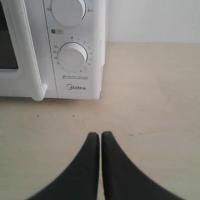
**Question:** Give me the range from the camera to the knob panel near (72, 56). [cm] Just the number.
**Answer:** 32.5

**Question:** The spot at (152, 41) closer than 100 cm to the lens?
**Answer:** yes

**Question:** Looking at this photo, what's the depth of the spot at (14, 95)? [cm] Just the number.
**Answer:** 40.6

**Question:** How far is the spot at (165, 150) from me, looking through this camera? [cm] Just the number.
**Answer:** 33.0

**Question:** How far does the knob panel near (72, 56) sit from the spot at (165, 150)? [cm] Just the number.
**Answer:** 20.9

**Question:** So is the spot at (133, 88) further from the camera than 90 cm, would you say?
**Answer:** no

